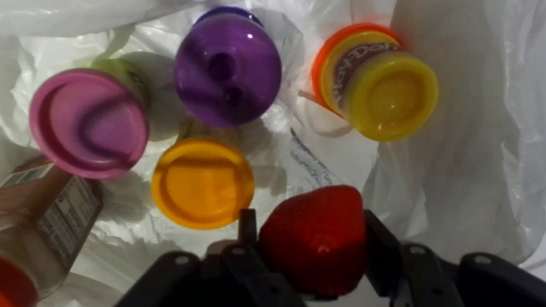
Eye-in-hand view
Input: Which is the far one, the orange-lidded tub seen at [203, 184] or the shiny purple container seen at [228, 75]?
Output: orange-lidded tub
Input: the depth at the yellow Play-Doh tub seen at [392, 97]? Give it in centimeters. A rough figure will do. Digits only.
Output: 16
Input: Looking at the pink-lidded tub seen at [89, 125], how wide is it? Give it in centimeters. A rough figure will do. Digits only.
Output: 5
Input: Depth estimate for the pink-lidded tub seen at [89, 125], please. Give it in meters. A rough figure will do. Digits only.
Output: 0.16
